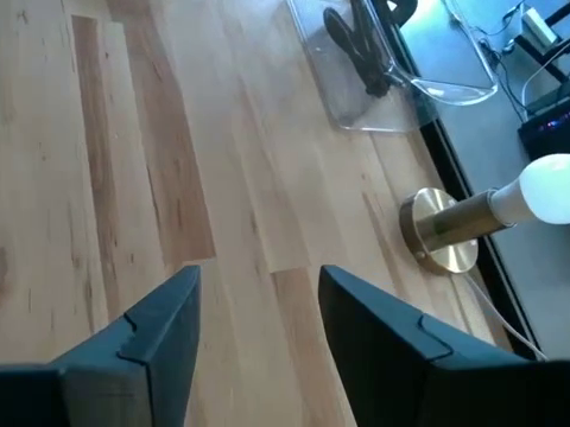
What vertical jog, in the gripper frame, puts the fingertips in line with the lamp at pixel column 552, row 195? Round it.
4 centimetres down

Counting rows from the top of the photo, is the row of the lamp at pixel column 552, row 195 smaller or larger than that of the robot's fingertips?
smaller

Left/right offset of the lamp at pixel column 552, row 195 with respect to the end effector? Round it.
25 centimetres to the right

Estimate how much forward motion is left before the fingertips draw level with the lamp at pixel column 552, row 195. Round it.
20 centimetres

